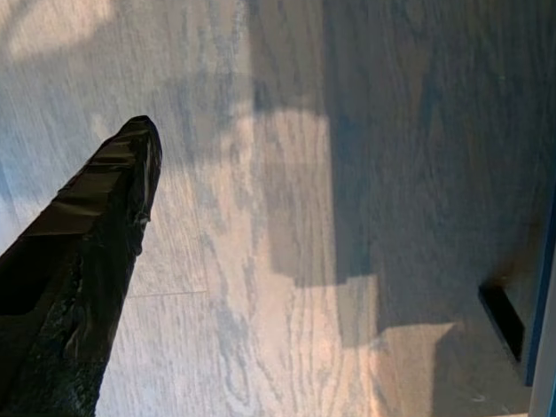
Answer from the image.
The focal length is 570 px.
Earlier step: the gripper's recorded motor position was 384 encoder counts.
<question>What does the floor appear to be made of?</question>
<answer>The floor appears to be made of wood.</answer>
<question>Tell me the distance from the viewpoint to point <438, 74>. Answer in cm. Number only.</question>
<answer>39.9</answer>
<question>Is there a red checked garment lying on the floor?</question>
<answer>No, there is no red checked garment on the floor.</answer>
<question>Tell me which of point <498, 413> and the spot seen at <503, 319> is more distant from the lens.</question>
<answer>point <498, 413></answer>
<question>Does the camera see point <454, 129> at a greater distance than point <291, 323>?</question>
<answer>no</answer>
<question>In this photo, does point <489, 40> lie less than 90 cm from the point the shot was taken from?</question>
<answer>yes</answer>
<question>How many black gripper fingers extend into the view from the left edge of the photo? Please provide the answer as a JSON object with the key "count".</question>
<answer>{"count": 1}</answer>
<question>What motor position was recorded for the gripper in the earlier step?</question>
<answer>The recorded motor position of the gripper was 384 encoder counts.</answer>
